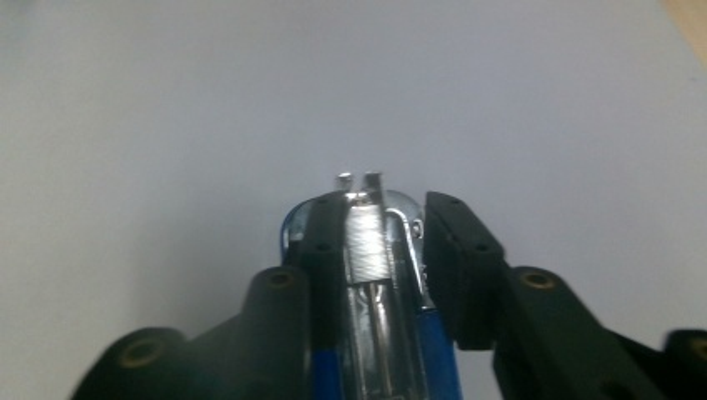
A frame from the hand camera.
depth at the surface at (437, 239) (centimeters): 8.4
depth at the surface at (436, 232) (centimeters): 8.5
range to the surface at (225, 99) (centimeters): 17.2
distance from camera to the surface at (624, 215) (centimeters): 15.8
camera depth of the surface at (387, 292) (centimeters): 9.2
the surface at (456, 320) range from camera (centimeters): 7.4
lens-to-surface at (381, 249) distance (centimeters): 9.5
